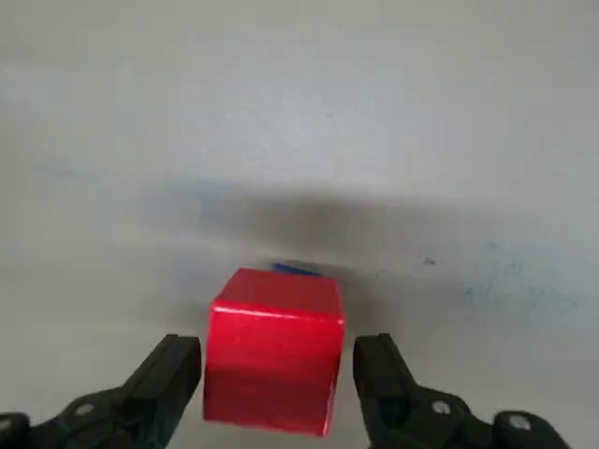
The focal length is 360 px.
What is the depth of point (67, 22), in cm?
21.5
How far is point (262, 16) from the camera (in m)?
0.210
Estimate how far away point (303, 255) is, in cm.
22.9
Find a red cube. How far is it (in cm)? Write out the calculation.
Pixel: (277, 323)
Opposite edges: (208, 342), (339, 358)
Span in the image = sqrt((339 - 208)^2 + (358 - 342)^2) = 132 px
Real span: about 4.5 cm
Depth = focal length * real span / span in the image = 360 * 4.5 / 132 = 12.3 cm
